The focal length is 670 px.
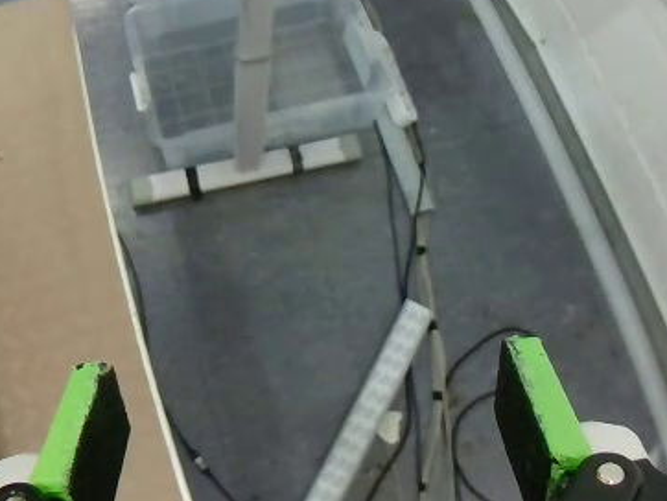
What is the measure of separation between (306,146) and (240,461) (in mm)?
676

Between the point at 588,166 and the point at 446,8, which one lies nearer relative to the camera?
the point at 588,166

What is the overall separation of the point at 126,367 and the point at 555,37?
4.501ft

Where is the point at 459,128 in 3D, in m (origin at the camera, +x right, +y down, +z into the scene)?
(0.295, -0.284, 1.529)

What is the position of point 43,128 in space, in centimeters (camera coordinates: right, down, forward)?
(-20.9, -8.5, 44.5)

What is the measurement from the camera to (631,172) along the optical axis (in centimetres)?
133.7

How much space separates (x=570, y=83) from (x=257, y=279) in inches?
33.14

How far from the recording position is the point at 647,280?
1369 mm

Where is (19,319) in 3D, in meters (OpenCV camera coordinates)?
(-0.202, 0.047, 0.400)

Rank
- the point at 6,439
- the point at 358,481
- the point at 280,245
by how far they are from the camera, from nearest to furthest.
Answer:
1. the point at 6,439
2. the point at 358,481
3. the point at 280,245

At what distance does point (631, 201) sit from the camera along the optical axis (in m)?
1.364

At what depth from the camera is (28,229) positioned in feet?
1.377

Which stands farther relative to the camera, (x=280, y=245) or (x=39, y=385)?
(x=280, y=245)

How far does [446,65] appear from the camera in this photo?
5.209 feet

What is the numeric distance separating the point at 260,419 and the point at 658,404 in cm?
86.2

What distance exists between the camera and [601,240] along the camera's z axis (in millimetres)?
1452

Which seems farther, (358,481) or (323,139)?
(323,139)

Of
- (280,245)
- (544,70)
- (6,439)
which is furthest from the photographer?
(544,70)

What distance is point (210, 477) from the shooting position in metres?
1.218

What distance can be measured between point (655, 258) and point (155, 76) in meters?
1.185

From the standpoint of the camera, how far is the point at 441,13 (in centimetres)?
164.2

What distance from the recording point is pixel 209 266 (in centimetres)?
135.5

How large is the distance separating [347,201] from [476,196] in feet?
0.959
